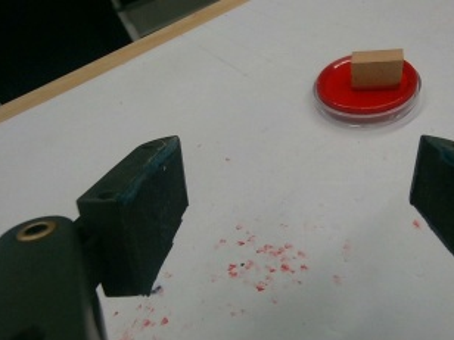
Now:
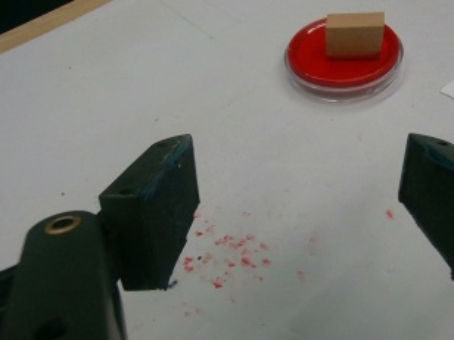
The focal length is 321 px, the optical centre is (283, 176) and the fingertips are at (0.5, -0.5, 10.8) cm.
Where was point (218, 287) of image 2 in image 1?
[261, 290]
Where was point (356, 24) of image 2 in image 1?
[378, 59]
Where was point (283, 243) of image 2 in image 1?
[319, 251]
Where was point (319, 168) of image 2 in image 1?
[348, 185]
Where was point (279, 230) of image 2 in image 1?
[314, 239]
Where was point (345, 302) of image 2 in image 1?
[379, 303]
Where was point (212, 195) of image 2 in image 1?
[252, 209]
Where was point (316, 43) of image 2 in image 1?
[342, 76]
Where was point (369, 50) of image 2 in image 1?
[390, 81]
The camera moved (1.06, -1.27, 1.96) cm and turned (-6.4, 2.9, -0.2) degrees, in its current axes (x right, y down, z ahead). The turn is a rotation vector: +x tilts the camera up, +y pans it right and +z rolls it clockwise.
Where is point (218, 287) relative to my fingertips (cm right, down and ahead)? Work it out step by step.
In image 1: (261, 290)
Lens distortion: small
Corrected for the turn = (261, 290) rotated by (6.4, -2.9, 0.2) degrees = (245, 251)
Disparity in y = 251 - 287 = -36 px
Pixels from centre = 251 - 176 = 75 px
Depth = (focal length * move down - pixels from centre * move ahead) / disparity = (321 * (-1.27) - 75 * 1.96) / (-36) = (-407.67 - 147) / (-36) = -554.67 / (-36) = 15.4 cm
Right of the camera = (x - centre x) * depth / focal length = (218 - 283) * 15.4 / 321 = -3.1 cm
Down from the camera = (y - centre y) * depth / focal length = (287 - 176) * 15.4 / 321 = 5.3 cm
From the fingertips = (right, down, depth) - fingertips = (-3.1, 5.3, 15.4) - (0.5, -0.5, 10.8) = (-3.6, 5.8, 4.6) cm
Between the fingers? no
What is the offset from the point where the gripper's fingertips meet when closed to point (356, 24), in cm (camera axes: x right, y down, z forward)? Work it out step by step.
In image 1: (378, 59)
Lens distortion: small
Corrected for the turn = (378, 59) rotated by (6.4, -2.9, 0.2) degrees = (365, 19)
Disparity in x = 365 - 356 = 9 px, too small to triangulate
Estimated depth ≈ 19.6 cm
Right of the camera = (x - centre x) * depth / focal length = (356 - 283) * 19.6 / 321 = 4.5 cm
Down from the camera = (y - centre y) * depth / focal length = (24 - 176) * 19.6 / 321 = -9.3 cm
From the fingertips = (right, down, depth) - fingertips = (4.5, -9.3, 19.6) - (0.5, -0.5, 10.8) = (4.0, -8.8, 8.8) cm
Between the fingers? no
